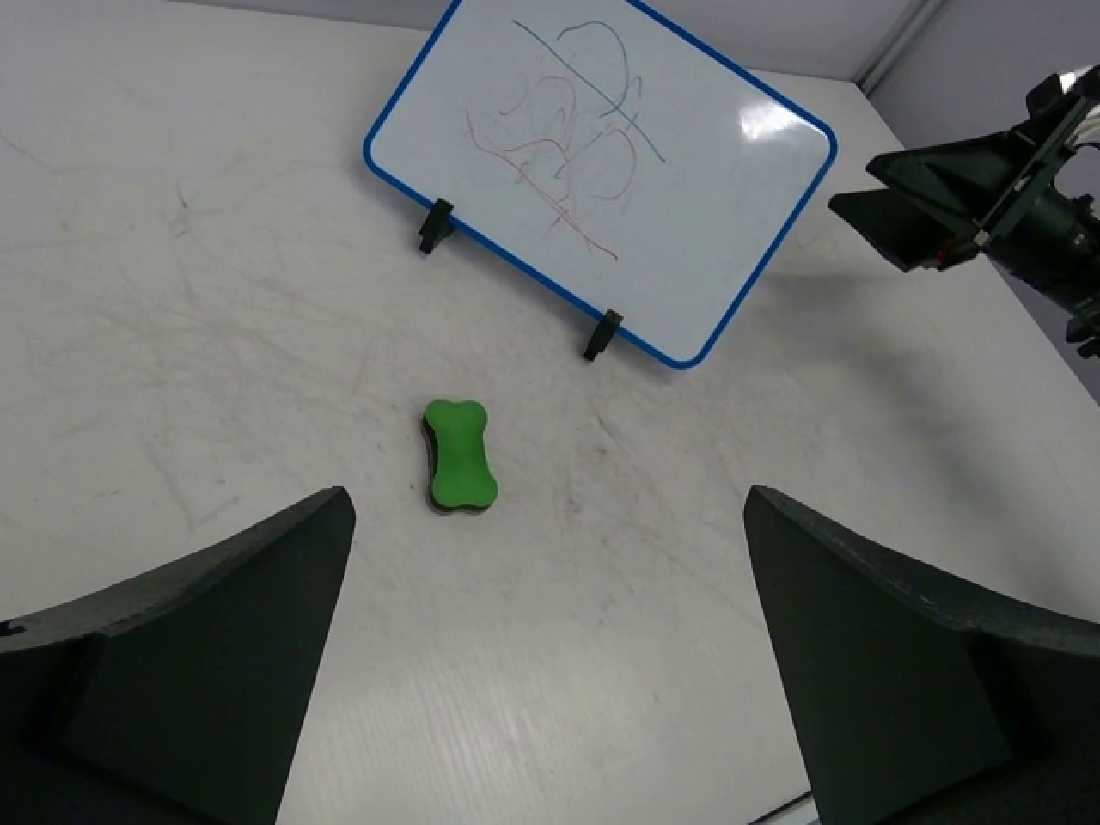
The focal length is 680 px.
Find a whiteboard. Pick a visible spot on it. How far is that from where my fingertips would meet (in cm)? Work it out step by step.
Where the fingertips would meet: pixel (546, 501), depth ≈ 14.9 cm
Whiteboard: pixel (593, 141), depth ≈ 48.6 cm
Forward = object depth − fingertip depth = 48.6 − 14.9 = 33.7 cm
Right of the fingertips ≈ 3.1 cm
Down from the fingertips ≈ -22.0 cm
Straight-line distance = √(forward² + right² + down²) = √(33.7² + 3.1² + (-22.0)²) = 40.4 cm
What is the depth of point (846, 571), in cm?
9.9
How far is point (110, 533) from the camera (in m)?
0.34
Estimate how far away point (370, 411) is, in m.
0.42
